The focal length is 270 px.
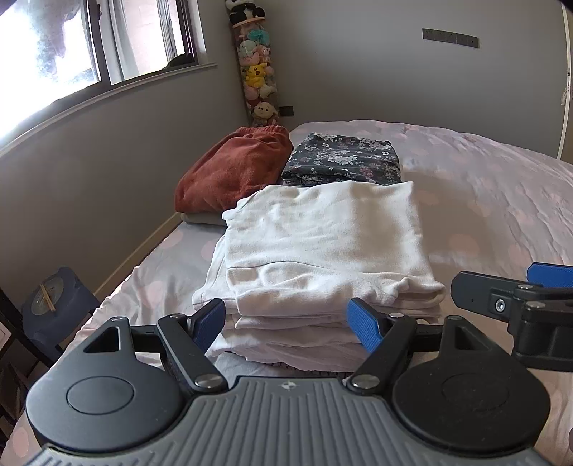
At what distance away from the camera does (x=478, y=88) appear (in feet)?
4.240

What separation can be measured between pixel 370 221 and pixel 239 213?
0.633 feet

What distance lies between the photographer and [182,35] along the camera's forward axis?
1.367m

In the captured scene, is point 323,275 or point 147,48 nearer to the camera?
point 323,275

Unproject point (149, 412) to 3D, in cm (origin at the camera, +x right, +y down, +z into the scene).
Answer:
(-3.1, 3.9, 4.5)

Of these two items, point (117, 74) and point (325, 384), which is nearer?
point (325, 384)

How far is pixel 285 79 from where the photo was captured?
1879mm

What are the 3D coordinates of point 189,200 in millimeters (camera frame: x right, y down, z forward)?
(-235, -93, 609)

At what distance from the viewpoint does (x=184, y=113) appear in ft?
4.750

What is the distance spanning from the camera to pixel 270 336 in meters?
0.276

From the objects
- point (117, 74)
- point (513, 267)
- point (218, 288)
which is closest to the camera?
point (218, 288)

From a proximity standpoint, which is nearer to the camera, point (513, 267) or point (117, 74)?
point (513, 267)

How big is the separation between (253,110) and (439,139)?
148.5 centimetres

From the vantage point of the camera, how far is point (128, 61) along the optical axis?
1.814 m

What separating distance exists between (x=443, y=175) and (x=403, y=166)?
5.20 inches

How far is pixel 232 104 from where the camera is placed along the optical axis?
1831mm

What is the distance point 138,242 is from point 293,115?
155.9cm

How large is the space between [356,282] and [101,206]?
4.213ft

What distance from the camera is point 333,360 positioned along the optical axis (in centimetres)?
28.3

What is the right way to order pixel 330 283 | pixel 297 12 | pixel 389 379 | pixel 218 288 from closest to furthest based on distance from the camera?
pixel 389 379 < pixel 330 283 < pixel 218 288 < pixel 297 12

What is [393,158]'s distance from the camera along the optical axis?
528 millimetres

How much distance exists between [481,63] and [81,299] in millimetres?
2448

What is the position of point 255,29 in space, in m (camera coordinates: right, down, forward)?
(-0.243, -1.571, 1.541)
